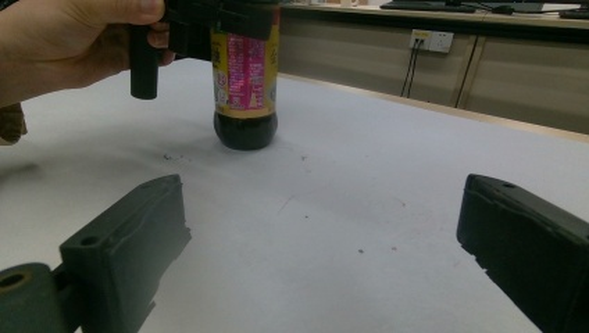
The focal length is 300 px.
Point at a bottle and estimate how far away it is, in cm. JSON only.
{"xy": [243, 60], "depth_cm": 25.6}
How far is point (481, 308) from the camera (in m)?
0.16
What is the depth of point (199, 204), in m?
0.23
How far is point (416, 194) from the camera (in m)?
0.24
